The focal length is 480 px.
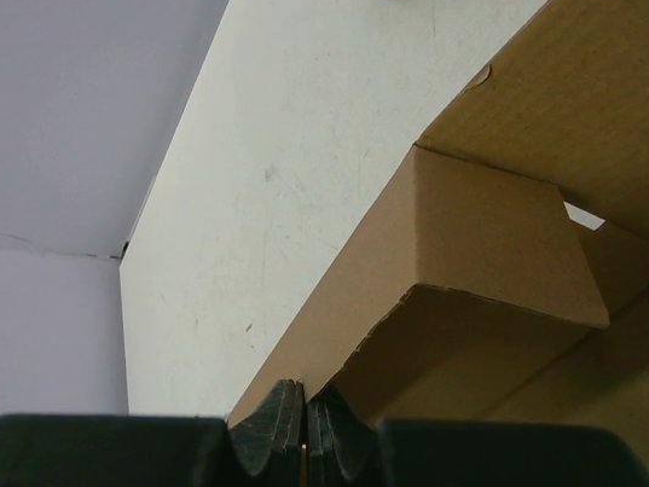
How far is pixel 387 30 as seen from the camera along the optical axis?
0.285 metres

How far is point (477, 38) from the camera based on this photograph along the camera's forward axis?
22.7cm

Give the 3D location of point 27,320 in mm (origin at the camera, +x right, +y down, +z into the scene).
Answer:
(-468, 122, 728)

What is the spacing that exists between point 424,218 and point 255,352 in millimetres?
308

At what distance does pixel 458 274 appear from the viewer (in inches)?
3.54

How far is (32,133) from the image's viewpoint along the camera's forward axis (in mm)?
621

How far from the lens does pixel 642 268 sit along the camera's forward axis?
0.480 feet

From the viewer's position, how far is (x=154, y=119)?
2.167 feet

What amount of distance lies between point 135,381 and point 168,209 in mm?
258

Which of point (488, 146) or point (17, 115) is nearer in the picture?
point (488, 146)

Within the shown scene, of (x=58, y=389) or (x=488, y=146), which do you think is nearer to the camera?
(x=488, y=146)

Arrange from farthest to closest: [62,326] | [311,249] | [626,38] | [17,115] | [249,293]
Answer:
[62,326] > [17,115] > [249,293] > [311,249] > [626,38]

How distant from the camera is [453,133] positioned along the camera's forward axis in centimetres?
10.8

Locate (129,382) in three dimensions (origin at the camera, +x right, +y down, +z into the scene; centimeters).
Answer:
(-29.3, 20.9, 70.5)

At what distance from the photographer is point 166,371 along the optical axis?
22.21 inches

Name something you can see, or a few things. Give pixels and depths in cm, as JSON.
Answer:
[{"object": "box wall", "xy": [493, 225], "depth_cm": 10.2}]

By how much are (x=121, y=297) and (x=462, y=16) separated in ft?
2.515

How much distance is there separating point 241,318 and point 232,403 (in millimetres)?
72
